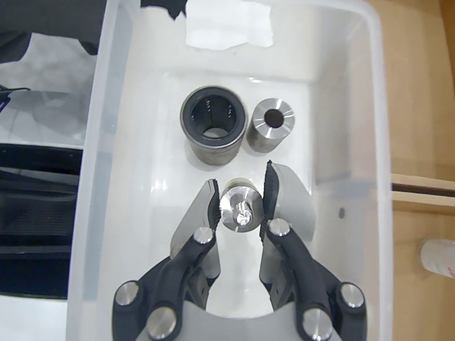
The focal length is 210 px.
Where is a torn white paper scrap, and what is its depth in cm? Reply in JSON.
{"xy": [220, 22], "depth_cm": 16.9}
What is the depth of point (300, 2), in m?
0.149
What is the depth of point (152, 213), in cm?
21.0
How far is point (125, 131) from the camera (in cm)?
21.5
